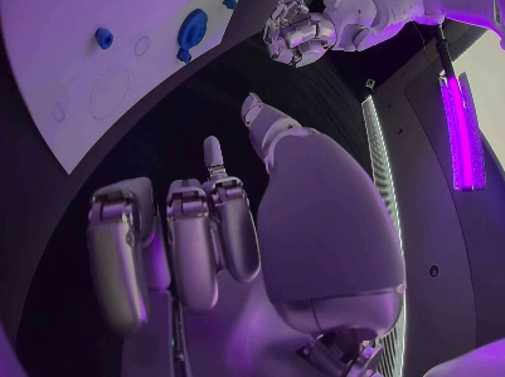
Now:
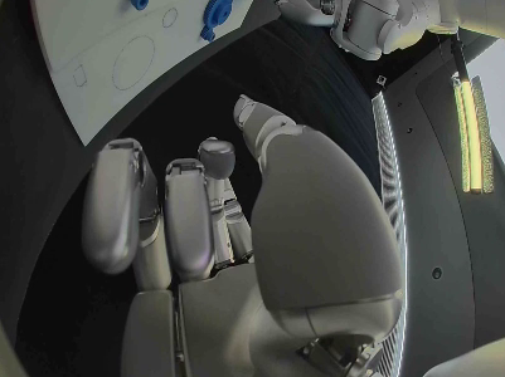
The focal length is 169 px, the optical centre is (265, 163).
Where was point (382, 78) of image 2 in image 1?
[370, 81]
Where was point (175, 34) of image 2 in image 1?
[150, 60]
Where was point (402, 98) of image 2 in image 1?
[391, 100]
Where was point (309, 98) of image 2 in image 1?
[297, 107]
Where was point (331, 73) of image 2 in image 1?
[320, 80]
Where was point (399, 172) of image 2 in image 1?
[392, 174]
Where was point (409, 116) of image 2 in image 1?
[399, 117]
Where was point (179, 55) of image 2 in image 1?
[156, 79]
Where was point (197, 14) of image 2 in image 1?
[170, 38]
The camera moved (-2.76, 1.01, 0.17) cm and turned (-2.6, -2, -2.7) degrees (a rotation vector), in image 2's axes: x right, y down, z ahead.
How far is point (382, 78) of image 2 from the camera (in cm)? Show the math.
In image 1: (370, 81)
Lens distortion: too large to triangulate
Depth ≈ 227.5 cm
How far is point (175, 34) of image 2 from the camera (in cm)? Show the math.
In image 1: (150, 60)
Lens distortion: too large to triangulate
Depth ≈ 19.1 cm
